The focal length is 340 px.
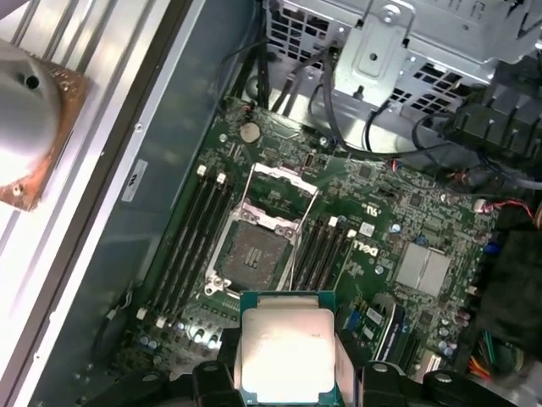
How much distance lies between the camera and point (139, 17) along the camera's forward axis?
1.214ft

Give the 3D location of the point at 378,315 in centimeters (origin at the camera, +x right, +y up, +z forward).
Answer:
(9.1, -9.0, 27.9)

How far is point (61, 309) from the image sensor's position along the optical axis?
0.183 metres

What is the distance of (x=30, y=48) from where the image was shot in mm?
367

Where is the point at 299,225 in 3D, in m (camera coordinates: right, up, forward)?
(0.029, -0.019, 0.329)

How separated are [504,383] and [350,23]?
1.072 feet

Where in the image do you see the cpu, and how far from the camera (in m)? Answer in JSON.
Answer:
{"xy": [287, 348], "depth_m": 0.151}

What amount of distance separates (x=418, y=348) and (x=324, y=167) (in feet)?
0.663

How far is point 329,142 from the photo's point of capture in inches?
13.34

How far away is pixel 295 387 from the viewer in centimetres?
15.1

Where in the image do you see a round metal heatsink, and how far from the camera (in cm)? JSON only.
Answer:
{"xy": [25, 128], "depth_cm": 31.6}

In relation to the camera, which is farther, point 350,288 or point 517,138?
point 350,288

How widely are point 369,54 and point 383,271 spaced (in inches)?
7.87

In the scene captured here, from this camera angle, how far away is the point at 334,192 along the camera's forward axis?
336mm

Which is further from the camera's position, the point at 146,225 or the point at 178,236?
the point at 178,236

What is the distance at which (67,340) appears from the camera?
0.681 feet

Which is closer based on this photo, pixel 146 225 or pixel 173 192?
pixel 146 225

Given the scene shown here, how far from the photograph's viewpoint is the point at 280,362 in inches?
5.94

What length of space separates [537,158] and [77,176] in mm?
433
